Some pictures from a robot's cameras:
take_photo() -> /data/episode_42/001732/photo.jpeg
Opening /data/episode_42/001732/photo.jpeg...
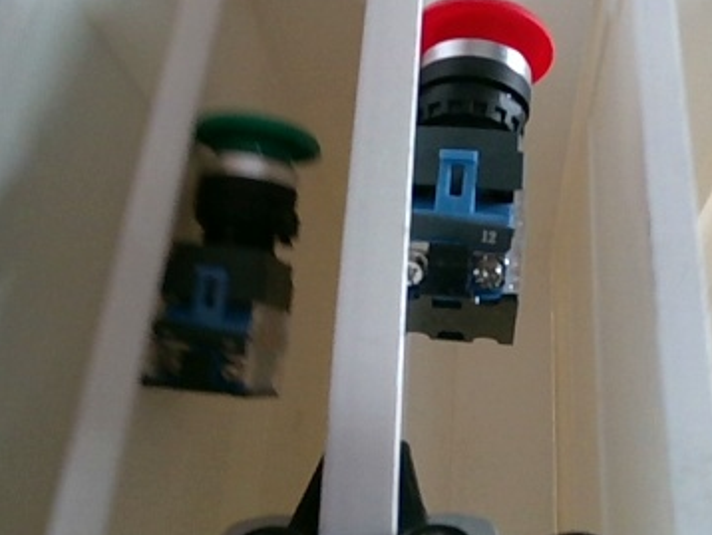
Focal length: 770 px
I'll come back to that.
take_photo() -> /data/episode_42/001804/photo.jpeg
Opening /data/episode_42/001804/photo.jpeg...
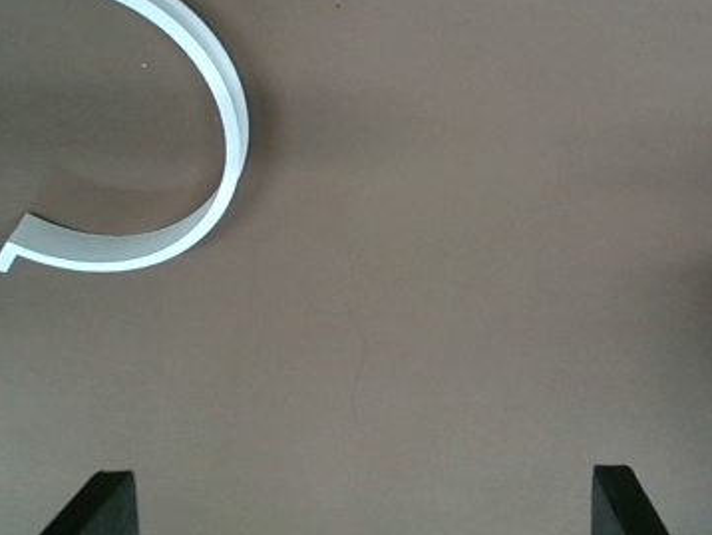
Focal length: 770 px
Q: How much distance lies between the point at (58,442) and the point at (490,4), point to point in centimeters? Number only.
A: 39.3
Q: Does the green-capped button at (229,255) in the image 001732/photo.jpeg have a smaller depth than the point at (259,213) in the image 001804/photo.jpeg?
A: Yes
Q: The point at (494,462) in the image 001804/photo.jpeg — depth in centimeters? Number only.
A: 53.0
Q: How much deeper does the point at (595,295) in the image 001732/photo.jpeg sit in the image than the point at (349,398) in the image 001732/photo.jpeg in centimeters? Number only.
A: 12.7
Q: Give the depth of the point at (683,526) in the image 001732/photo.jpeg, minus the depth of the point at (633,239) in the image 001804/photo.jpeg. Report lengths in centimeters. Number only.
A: -27.0
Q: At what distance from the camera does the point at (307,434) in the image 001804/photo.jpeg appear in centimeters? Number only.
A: 52.1
